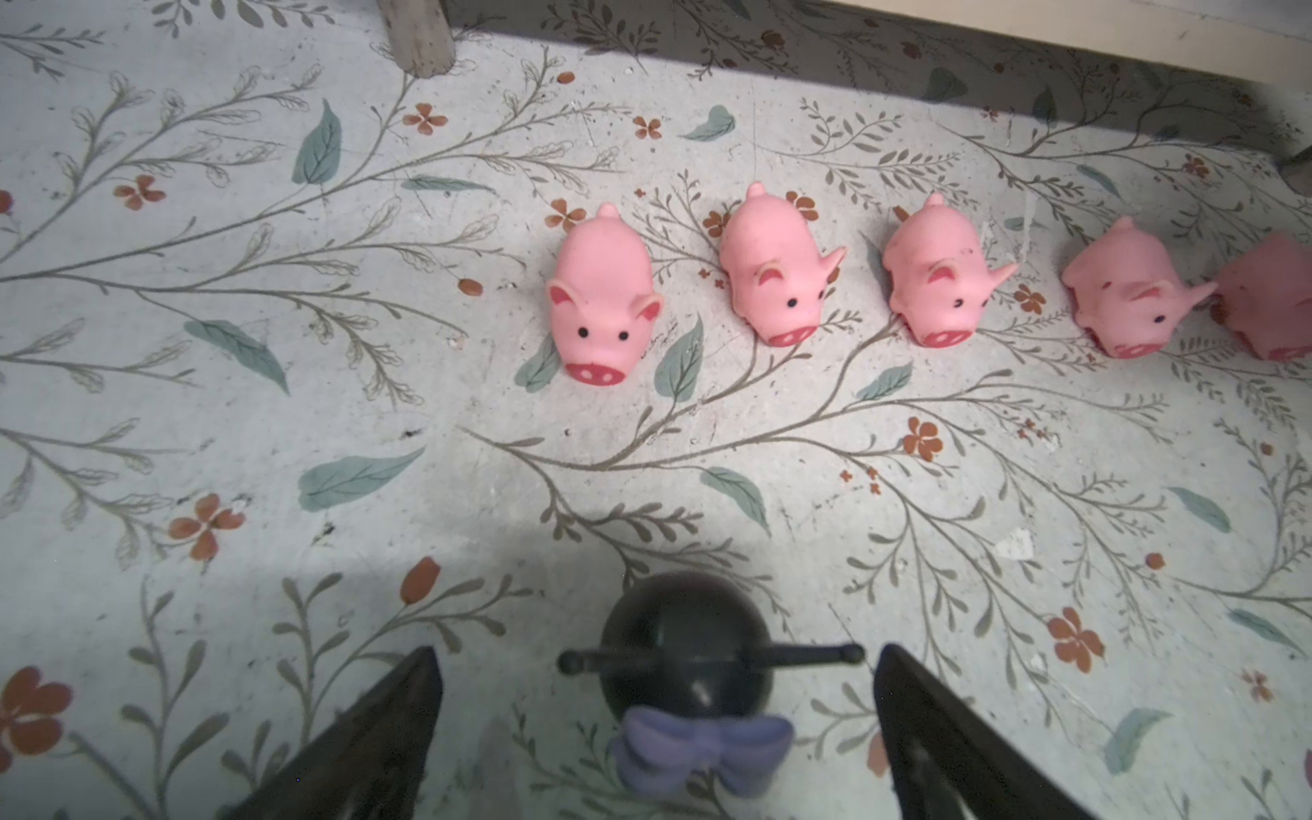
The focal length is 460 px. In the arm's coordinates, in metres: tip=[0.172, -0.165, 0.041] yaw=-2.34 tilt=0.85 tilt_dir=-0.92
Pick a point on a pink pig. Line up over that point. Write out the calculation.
Pink pig: pixel (608, 305)
Where the gripper would land: (653, 676)
Offset right in the image ≈ -0.011 m
Offset up in the image ≈ 0.085 m
Image right, in the arm's axes = (cos(yaw), sin(yaw)) = (cos(-2.34), sin(-2.34)) = (-0.696, -0.718)
Image up, in the arm's axes = (-sin(yaw), cos(yaw)) = (0.718, -0.696)
Move = offset right × image right + offset up × image up = -0.011 × (-0.696, -0.718) + 0.085 × (0.718, -0.696) = (0.069, -0.051) m
Goal = tip + move = (0.172, -0.165) + (0.069, -0.051) = (0.241, -0.216) m
Length of the move = √(0.069² + (-0.051)²) = 0.086 m
Lined up already (within 0.02 m)? 0.086 ≥ 0.02, so no
